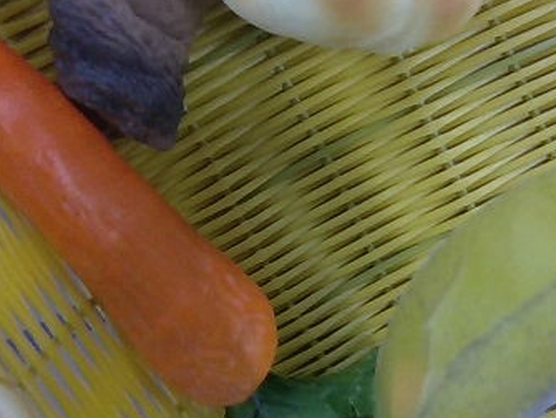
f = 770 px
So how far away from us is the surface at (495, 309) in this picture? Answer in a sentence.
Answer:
From the look of it, the surface at (495, 309) is 109 millimetres from the camera.
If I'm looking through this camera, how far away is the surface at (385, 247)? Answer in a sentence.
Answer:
From the viewpoint of this photo, the surface at (385, 247) is 263 millimetres away.
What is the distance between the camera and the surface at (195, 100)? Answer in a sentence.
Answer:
The estimated depth of the surface at (195, 100) from the camera is 242 millimetres.
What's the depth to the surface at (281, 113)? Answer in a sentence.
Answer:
The surface at (281, 113) is at a depth of 247 millimetres.
